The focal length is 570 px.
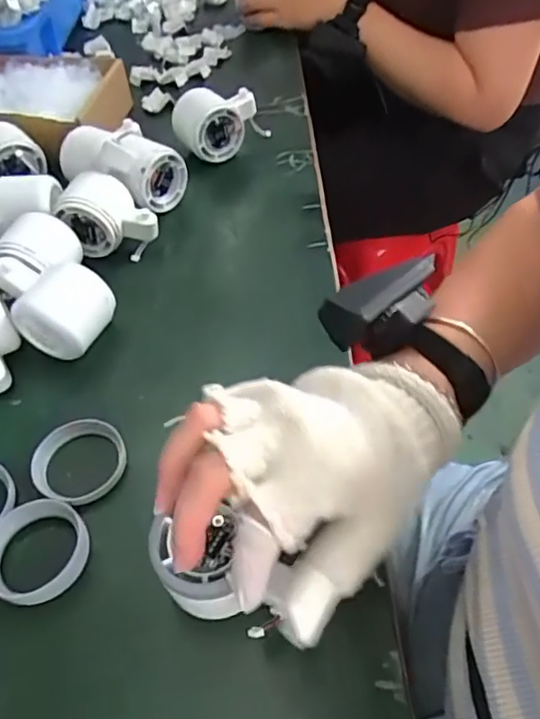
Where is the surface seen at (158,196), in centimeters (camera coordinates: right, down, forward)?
(-10.4, -15.2, 53.7)

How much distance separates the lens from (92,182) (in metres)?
0.494

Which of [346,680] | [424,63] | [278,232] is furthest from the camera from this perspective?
[424,63]

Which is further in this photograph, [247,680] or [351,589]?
[247,680]

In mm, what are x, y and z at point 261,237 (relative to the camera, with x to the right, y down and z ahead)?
(-8, -111, 520)

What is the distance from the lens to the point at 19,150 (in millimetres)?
546

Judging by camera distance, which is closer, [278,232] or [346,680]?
[346,680]

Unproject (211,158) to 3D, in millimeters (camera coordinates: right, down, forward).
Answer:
(-60, -208, 597)

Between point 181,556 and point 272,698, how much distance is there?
0.343 ft

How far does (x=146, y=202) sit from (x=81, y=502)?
11.41 inches

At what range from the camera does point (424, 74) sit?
2.503 ft

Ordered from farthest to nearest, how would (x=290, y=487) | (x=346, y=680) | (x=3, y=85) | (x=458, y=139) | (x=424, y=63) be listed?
1. (x=458, y=139)
2. (x=424, y=63)
3. (x=3, y=85)
4. (x=346, y=680)
5. (x=290, y=487)

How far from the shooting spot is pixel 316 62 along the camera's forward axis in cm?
75.7

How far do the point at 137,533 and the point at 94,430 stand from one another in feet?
0.262

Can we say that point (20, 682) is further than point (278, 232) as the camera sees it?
No

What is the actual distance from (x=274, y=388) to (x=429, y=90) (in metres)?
0.659

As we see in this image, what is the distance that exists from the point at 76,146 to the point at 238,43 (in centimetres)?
39.7

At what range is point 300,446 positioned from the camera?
0.252 m

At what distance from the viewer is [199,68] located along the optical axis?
0.743 m

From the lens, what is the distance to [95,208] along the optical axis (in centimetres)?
48.0

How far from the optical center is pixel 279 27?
2.674 feet

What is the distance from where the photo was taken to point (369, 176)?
91.8 centimetres

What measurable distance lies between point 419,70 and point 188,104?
14.29 inches
